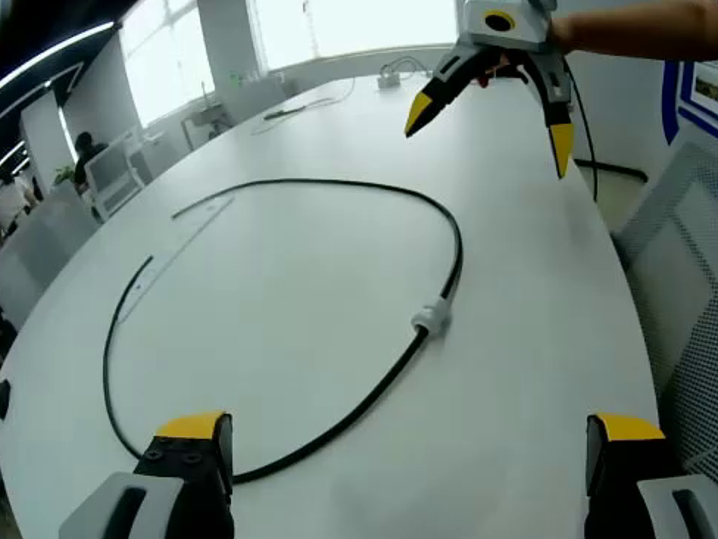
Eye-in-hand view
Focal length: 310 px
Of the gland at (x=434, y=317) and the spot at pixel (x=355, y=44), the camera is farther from the spot at pixel (x=355, y=44).
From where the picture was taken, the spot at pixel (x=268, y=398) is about 22 centimetres away.
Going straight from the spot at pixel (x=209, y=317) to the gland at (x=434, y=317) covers 23 centimetres.
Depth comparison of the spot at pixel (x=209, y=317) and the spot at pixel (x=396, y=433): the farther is the spot at pixel (x=209, y=317).
